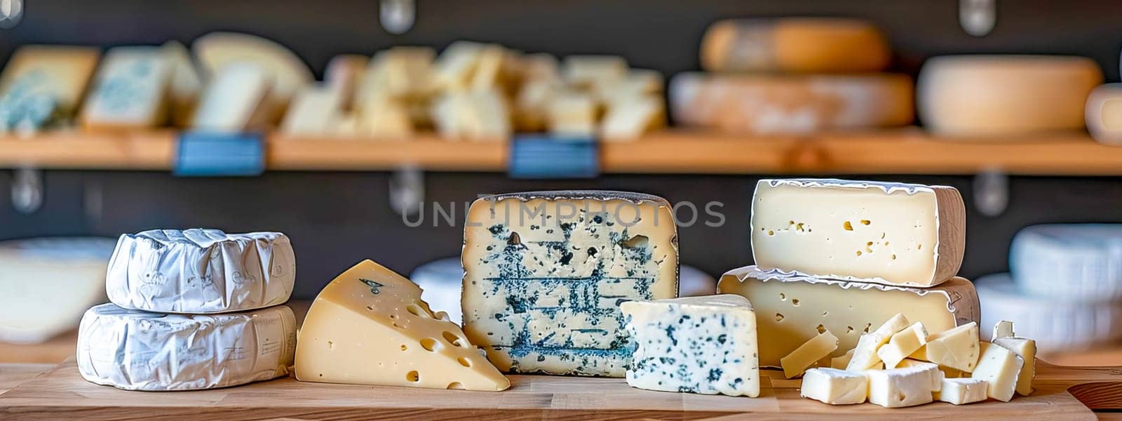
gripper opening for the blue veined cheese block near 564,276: 118mm
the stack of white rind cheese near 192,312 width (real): 125mm
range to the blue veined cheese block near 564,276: 997mm
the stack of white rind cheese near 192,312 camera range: 940mm
